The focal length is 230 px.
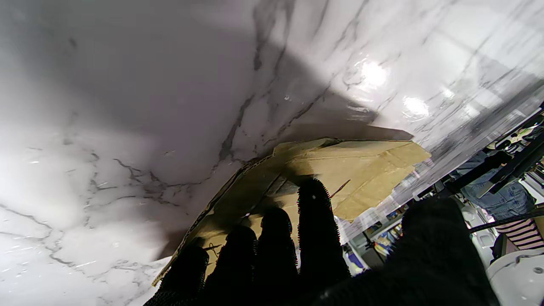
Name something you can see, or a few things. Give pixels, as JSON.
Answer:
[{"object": "cardboard", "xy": [366, 170]}]

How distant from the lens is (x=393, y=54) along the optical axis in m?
0.101

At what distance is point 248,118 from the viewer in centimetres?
8.9

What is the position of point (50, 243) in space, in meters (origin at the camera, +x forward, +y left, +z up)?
(0.090, 0.085, -0.035)

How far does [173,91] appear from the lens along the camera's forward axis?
2.57 inches

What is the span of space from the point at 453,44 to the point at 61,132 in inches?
6.73

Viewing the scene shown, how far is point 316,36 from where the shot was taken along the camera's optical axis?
0.074m

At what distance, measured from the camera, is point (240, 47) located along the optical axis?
6.5 cm

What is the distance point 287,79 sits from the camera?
0.271ft

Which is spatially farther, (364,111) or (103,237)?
(364,111)

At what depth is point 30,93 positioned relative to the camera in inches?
1.95

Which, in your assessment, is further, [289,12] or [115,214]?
[115,214]

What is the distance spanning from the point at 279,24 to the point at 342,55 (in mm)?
33

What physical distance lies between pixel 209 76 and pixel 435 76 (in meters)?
0.141

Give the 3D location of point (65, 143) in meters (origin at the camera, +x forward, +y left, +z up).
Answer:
(0.062, 0.054, 0.003)

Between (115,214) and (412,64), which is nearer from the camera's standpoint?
(115,214)

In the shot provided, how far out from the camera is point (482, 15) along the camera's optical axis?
112mm
